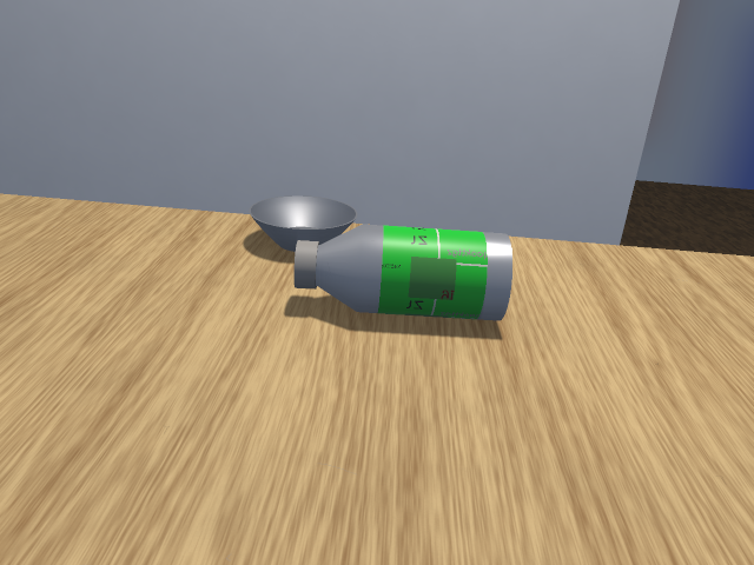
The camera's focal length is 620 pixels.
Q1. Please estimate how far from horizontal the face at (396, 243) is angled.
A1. 30°

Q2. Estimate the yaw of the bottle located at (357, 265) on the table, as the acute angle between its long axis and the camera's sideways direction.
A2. 0°

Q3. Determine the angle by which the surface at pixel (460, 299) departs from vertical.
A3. 10°

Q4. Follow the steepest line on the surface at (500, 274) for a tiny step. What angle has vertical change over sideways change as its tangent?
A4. 64°

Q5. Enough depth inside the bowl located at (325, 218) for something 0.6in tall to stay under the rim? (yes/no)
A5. yes

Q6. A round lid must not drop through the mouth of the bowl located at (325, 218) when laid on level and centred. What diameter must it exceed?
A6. 3.2in

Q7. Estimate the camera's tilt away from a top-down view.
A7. 66°

